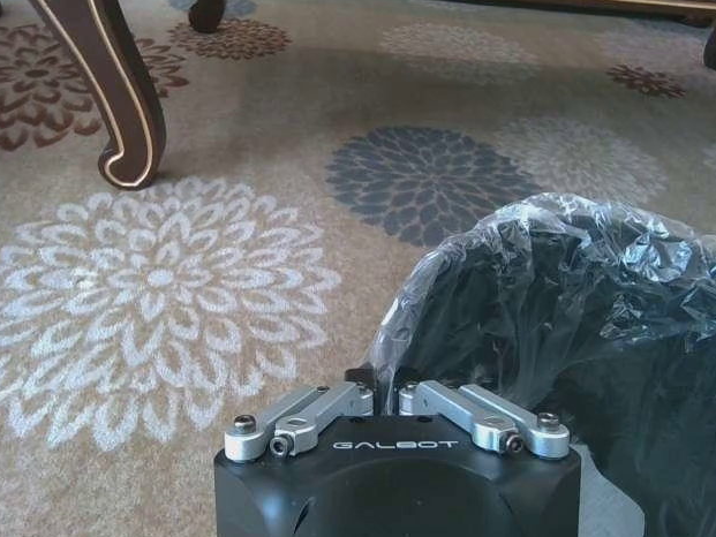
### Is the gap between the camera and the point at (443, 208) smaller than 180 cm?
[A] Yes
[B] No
[A]

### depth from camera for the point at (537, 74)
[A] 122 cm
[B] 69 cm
[A]

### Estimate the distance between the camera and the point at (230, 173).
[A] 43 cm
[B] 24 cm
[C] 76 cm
[C]

